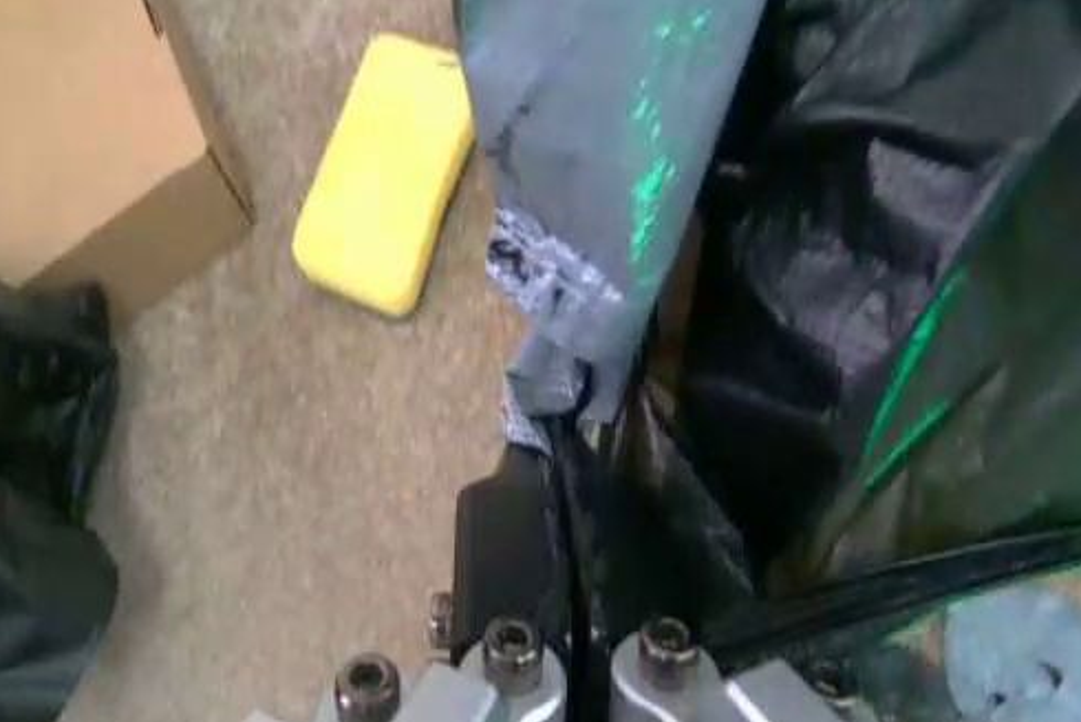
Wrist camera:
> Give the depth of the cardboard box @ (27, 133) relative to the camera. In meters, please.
0.371 m
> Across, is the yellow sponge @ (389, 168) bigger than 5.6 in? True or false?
false
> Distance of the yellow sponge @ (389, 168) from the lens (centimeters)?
37.2 cm
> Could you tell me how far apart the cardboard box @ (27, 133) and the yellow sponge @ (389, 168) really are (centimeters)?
19.1 cm
